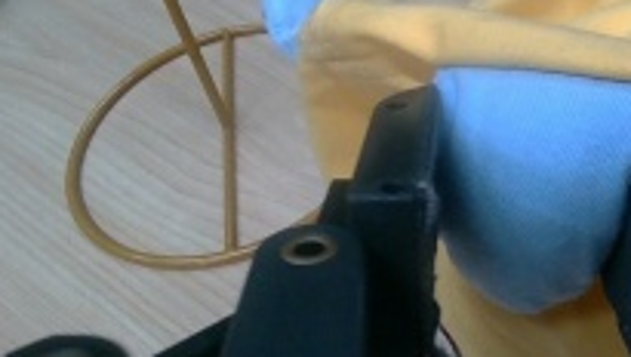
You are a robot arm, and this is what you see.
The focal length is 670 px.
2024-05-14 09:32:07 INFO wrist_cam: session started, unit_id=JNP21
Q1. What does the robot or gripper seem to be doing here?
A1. It seems to be reaching toward or handling a piece of yellow and blue fabric.

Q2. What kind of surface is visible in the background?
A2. Light wood-grain surface

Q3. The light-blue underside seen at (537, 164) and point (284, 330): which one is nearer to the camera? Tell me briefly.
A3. That's point (284, 330).

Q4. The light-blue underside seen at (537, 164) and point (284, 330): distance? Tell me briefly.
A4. 0.047 meters or so.

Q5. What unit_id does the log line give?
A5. The unit_id in the log is JNP21.

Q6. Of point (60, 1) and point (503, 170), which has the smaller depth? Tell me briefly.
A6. I'd say point (503, 170).

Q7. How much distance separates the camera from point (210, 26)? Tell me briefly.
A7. Roughly 0.412 meters.

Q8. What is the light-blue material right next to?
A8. The yellow fabric

